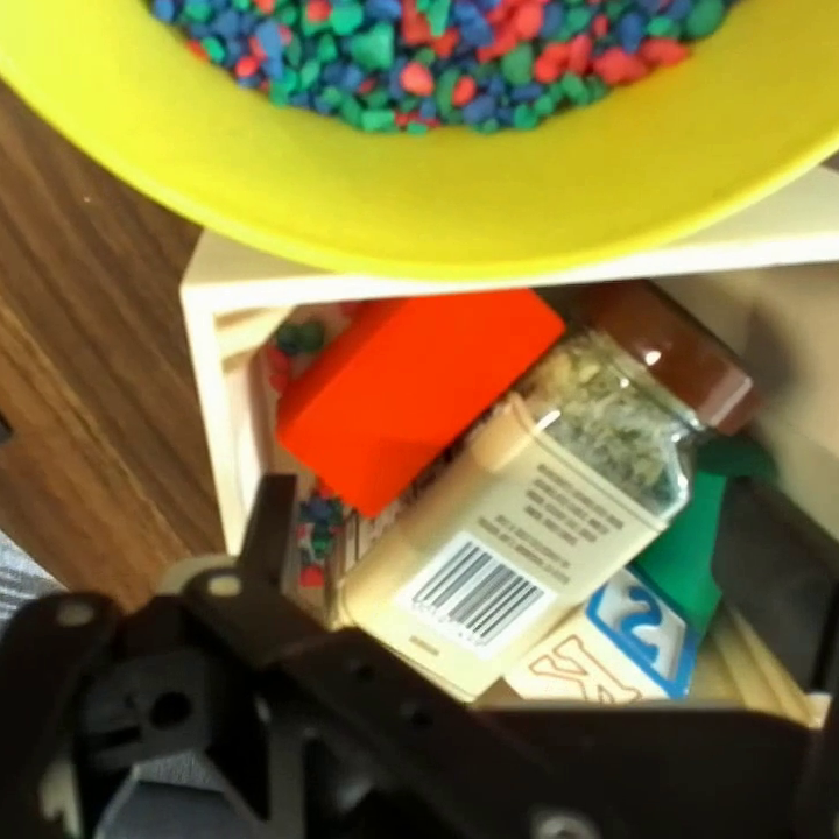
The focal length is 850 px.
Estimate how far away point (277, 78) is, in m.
0.150
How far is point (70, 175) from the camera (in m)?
0.192
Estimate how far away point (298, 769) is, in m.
0.099
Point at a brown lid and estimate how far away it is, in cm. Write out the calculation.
Pixel: (640, 318)
Opposite edges: (651, 373), (696, 322)
Size in pixels = √((696 − 651)² + (373 − 322)²) = 68 px
True size ≈ 1.4 cm
Distance = focal length × true size ÷ size in pixels = 850 × 1.4 ÷ 68 = 17.5 cm
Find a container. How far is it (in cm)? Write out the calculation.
Pixel: (562, 491)
Opposite edges: (474, 434), (628, 562)
Size in pixels = √((628 − 474)² + (562 − 434)²) = 200 px
True size ≈ 4.3 cm
Distance = focal length × true size ÷ size in pixels = 850 × 4.3 ÷ 200 = 18.3 cm
